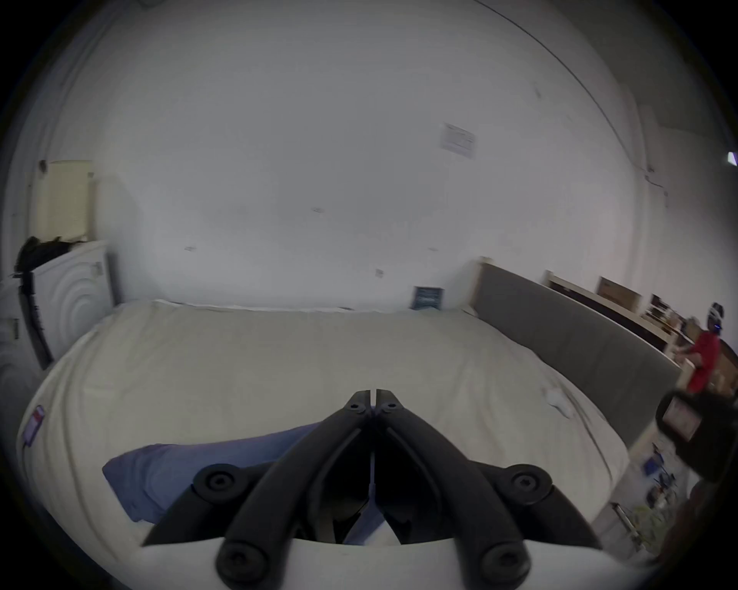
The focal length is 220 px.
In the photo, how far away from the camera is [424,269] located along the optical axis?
1.15 meters

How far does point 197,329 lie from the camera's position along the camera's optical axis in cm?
66.7

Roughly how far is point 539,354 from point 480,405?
0.43 m

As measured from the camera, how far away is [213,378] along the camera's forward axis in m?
0.48

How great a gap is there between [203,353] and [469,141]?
155.9cm

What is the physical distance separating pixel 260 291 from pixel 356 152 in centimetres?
79.9

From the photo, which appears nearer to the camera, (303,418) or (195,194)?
(303,418)

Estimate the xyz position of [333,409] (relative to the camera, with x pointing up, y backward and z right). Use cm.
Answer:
(-27.4, -47.7, -8.6)

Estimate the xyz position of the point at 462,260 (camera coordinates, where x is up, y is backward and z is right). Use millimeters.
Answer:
(207, -1192, 543)

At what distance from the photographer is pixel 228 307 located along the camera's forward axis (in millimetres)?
931

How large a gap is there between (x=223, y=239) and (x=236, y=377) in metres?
0.68

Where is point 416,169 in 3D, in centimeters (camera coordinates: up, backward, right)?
(62.2, -95.1, 22.9)

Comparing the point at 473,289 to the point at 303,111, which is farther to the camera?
the point at 473,289

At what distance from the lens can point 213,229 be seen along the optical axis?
833 mm

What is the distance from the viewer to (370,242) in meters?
1.04

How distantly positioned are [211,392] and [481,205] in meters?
1.46

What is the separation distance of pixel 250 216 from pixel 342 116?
62.7 centimetres

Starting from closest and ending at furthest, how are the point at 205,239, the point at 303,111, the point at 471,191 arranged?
the point at 303,111 < the point at 205,239 < the point at 471,191

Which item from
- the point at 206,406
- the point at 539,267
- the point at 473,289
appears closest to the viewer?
the point at 206,406

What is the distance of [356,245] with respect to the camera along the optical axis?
1.03m

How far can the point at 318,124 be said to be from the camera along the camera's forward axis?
30.60 inches

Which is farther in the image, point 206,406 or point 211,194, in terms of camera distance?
point 211,194

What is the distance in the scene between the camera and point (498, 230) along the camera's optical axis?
118.2 cm
